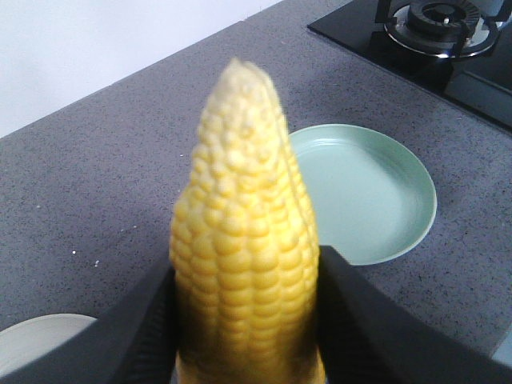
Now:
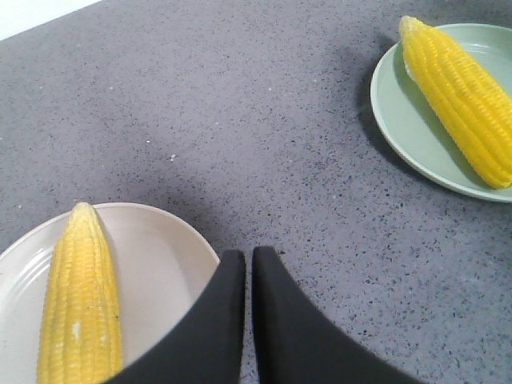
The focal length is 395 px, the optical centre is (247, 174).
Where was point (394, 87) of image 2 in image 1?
hidden
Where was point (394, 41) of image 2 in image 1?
hidden
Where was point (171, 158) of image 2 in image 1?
[95, 264]
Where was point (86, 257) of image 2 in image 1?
hidden
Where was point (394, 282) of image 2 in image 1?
hidden
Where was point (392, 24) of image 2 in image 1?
hidden
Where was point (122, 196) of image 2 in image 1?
[51, 306]
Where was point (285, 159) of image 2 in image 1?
hidden
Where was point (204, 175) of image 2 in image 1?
[125, 276]
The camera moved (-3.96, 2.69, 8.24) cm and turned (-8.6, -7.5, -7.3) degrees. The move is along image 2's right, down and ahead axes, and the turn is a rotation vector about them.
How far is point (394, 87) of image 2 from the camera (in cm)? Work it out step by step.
Same point in image 1: hidden, so can't triangulate
Estimated depth: about 35.7 cm
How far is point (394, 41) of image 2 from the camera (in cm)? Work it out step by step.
Same point in image 1: hidden, so can't triangulate
Estimated depth: about 40.9 cm
